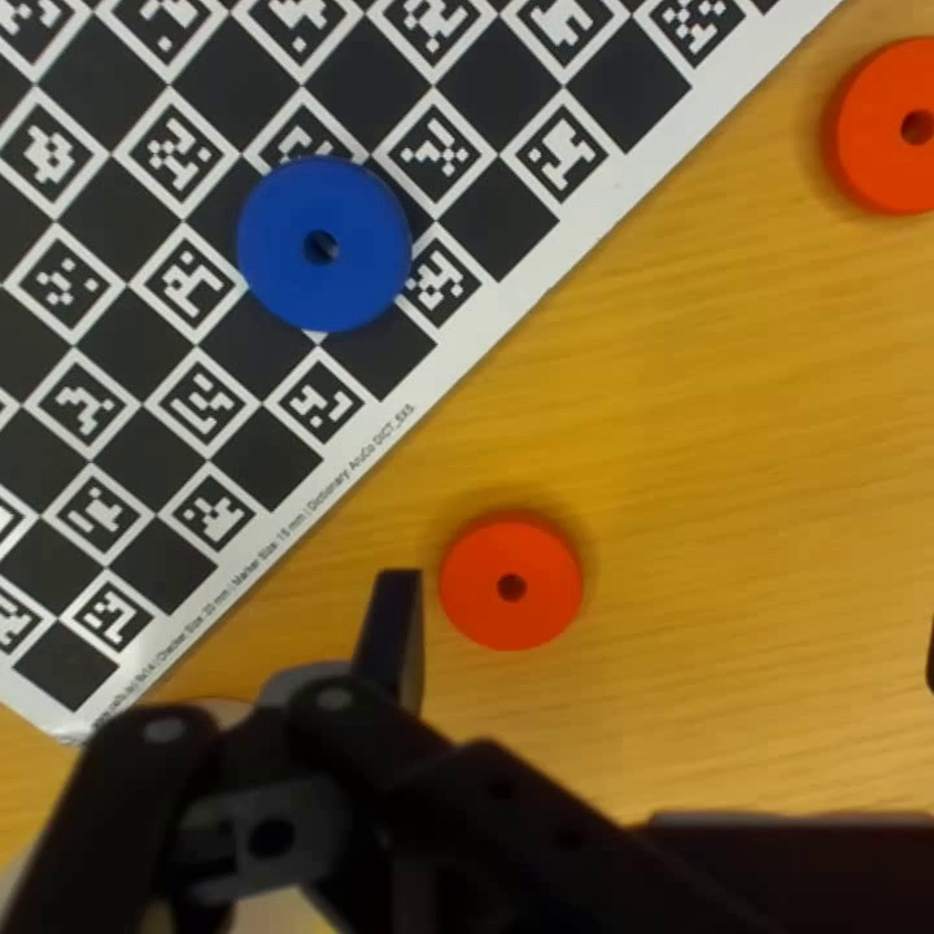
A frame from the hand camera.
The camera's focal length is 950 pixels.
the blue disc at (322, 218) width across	3.7 cm
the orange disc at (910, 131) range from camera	21.3 cm
